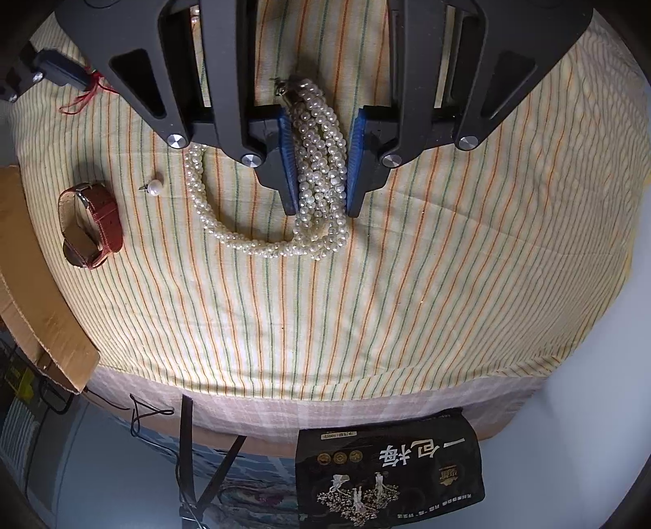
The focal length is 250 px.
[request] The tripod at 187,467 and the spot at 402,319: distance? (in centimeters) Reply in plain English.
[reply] Straight-line distance, the tripod at 187,467 to the spot at 402,319: 31.1cm.
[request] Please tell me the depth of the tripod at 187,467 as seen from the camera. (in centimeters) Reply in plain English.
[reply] The tripod at 187,467 is at a depth of 20.5cm.
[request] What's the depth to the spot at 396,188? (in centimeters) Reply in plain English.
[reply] The spot at 396,188 has a depth from the camera of 11.6cm.
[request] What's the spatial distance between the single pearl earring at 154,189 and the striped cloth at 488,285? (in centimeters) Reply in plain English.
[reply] The straight-line distance between the single pearl earring at 154,189 and the striped cloth at 488,285 is 21.6cm.
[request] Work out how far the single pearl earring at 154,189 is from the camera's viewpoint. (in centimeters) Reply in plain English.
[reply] From the look of it, the single pearl earring at 154,189 is 10.7cm from the camera.
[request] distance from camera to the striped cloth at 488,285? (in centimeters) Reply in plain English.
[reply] The camera is separated from the striped cloth at 488,285 by 14.8cm.
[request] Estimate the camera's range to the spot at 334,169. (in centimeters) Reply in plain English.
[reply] The spot at 334,169 appears at a camera distance of 10.7cm.
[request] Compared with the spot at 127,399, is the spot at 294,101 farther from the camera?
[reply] No
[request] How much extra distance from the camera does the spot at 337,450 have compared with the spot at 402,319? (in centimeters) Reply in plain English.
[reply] The spot at 337,450 is farther from the camera than the spot at 402,319 by 9.2cm.
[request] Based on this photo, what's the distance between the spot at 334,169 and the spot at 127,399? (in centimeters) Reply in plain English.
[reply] Going straight from the spot at 334,169 to the spot at 127,399 covers 46.0cm.
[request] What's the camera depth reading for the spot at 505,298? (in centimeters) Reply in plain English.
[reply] The depth of the spot at 505,298 is 15.4cm.
